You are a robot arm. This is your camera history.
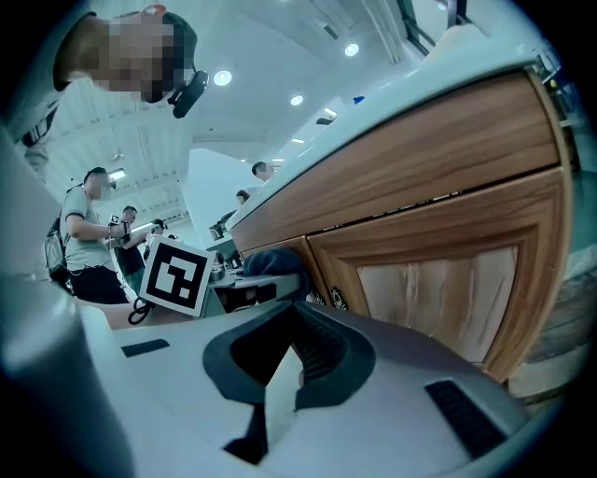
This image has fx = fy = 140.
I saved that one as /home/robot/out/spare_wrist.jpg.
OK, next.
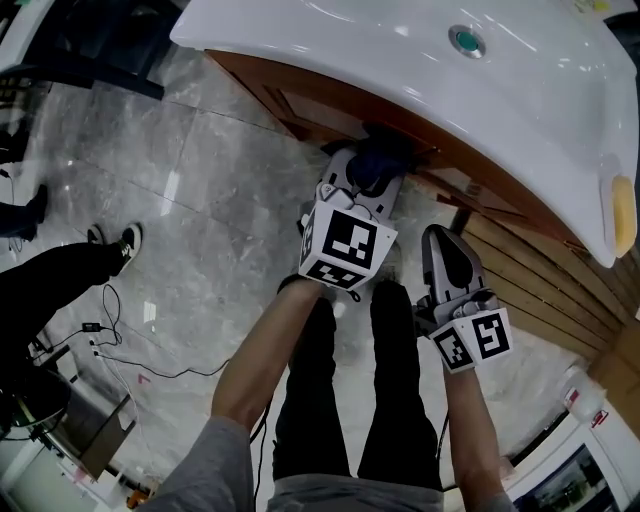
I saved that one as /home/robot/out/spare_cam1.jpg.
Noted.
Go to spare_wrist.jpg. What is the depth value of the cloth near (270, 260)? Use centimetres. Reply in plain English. 19 centimetres or so.
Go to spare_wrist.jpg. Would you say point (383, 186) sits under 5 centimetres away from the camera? no
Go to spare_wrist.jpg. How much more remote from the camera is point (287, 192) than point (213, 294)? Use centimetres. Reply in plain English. Point (287, 192) is 6 centimetres farther back.
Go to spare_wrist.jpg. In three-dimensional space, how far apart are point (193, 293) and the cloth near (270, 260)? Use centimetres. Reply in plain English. Around 10 centimetres, point to point.
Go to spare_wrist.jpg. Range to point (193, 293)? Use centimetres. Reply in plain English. 11 centimetres, roughly.
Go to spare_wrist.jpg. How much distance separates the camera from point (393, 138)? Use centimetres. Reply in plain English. Maybe 9 centimetres.
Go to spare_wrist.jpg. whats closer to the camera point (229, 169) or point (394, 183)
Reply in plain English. Point (394, 183) is nearer.
